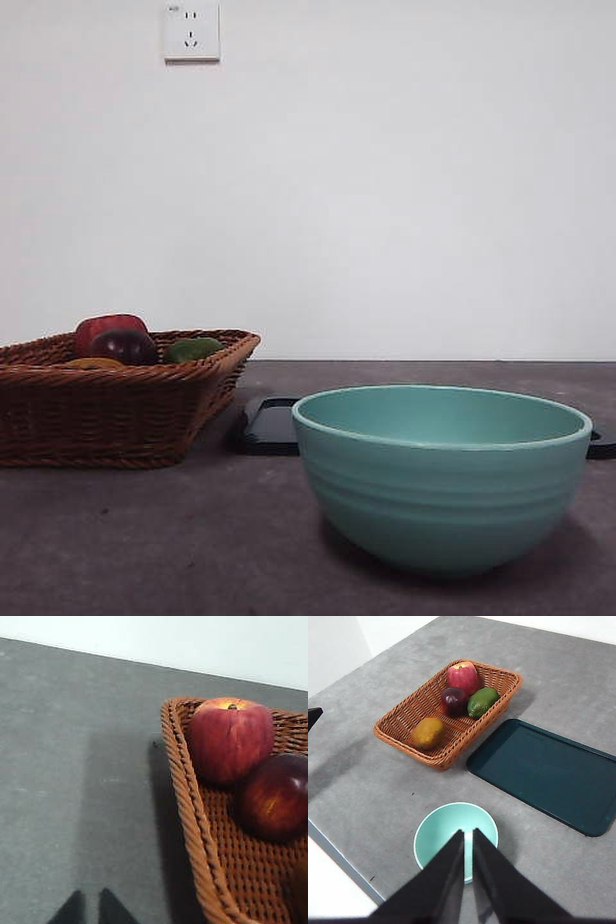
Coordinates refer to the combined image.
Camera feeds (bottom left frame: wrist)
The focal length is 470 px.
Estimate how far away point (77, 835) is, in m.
0.340
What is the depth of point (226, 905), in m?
0.215
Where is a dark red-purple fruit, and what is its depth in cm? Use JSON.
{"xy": [282, 796], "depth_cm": 32.2}
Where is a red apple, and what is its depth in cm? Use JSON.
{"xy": [230, 739], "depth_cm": 36.7}
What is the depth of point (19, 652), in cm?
67.1
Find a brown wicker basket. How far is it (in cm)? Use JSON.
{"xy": [241, 884], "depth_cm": 30.7}
